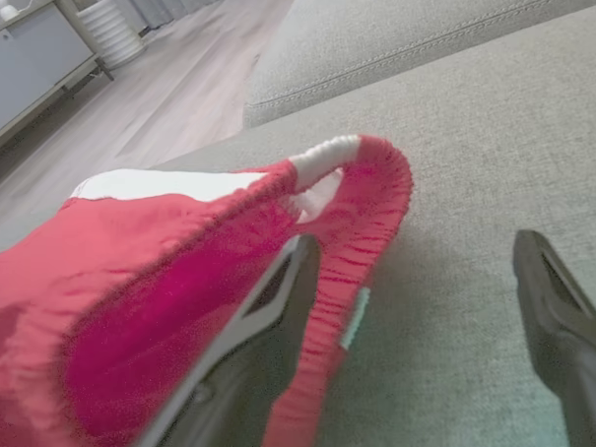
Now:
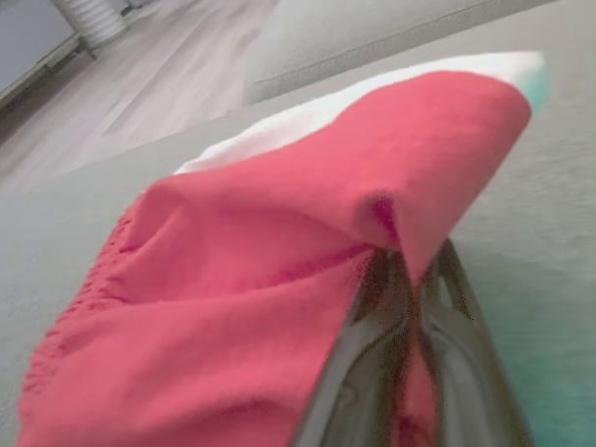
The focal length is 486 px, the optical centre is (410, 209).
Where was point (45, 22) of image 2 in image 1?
[63, 44]
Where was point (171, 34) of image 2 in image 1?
[187, 54]
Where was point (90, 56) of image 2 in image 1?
[107, 77]
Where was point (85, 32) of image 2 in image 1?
[103, 54]
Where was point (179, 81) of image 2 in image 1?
[193, 100]
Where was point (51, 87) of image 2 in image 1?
[70, 107]
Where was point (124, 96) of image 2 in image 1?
[139, 116]
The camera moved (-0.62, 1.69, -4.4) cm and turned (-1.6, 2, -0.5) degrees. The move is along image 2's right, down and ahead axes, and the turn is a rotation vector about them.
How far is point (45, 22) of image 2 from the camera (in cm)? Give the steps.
In image 1: (63, 44)
Lens distortion: too large to triangulate
Estimated depth ~ 241.6 cm
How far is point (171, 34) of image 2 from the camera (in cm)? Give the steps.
In image 1: (187, 54)
Lens distortion: small
Corrected for the turn = (187, 54) rotated by (1.6, -2, 0.5) degrees = (165, 34)
Disparity in x = 165 - 171 = -6 px, too small to triangulate
Estimated depth ~ 248.3 cm
